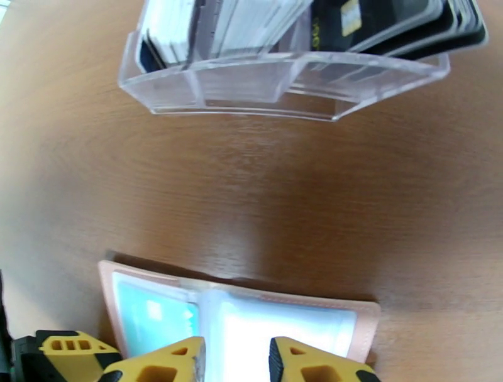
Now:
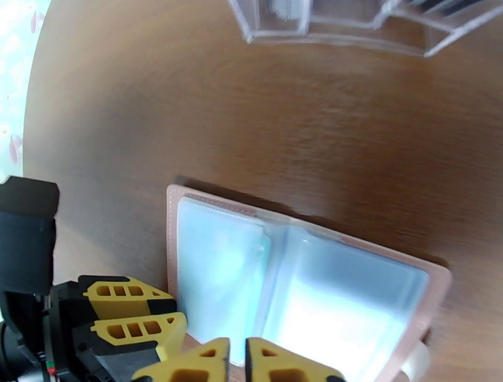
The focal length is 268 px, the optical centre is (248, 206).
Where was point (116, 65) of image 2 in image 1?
[42, 121]
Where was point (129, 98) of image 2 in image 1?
[53, 159]
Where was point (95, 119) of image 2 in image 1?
[27, 174]
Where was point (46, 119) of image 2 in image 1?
out of view
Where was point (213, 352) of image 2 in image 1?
on the gripper
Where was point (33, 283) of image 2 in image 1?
out of view
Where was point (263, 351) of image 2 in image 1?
on the gripper
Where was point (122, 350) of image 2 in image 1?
out of view
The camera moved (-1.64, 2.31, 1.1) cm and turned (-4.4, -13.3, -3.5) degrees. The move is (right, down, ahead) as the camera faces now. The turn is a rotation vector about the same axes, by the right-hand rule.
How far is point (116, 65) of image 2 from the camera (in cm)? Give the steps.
In image 1: (42, 121)
Lens distortion: too large to triangulate
Depth: about 17.2 cm
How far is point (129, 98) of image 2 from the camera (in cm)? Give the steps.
In image 1: (53, 159)
Lens distortion: too large to triangulate
Depth: about 16.9 cm
